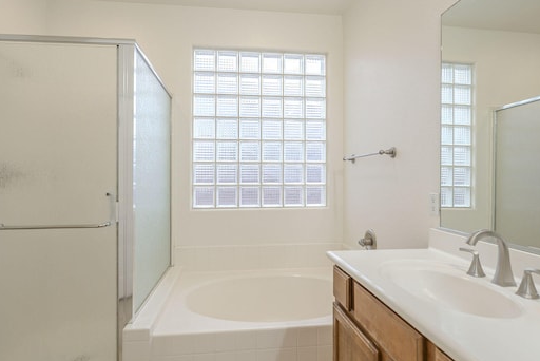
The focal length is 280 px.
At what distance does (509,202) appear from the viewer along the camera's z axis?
1020 mm

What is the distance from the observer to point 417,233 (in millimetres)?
1514

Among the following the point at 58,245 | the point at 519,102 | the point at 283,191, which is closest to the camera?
the point at 519,102

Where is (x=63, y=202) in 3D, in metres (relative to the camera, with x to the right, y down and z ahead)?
(-1.05, 0.11, 1.43)

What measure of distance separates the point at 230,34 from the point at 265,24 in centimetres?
30

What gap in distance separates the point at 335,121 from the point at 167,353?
6.71 ft

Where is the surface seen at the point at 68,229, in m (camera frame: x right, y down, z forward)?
(-1.03, 0.25, 1.43)

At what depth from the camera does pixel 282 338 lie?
145cm

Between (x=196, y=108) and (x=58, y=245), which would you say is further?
(x=196, y=108)

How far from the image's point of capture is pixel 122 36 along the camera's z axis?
7.37ft

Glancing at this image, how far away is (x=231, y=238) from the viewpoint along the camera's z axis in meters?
2.35

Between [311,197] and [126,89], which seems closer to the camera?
[126,89]

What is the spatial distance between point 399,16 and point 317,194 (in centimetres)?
140

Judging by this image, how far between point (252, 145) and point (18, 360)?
75.6 inches

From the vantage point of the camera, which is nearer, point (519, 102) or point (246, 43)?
point (519, 102)

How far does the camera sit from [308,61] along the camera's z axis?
250cm

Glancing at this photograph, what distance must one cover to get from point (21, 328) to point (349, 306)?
5.24 feet

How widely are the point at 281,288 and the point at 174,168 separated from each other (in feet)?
4.21

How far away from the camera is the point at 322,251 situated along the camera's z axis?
2439mm

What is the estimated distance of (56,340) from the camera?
1.41m

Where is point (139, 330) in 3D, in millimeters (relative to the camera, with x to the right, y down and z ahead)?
(-633, 731, 1365)

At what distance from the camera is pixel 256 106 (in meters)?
2.43

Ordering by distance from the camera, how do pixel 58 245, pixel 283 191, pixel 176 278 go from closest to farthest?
pixel 58 245 < pixel 176 278 < pixel 283 191
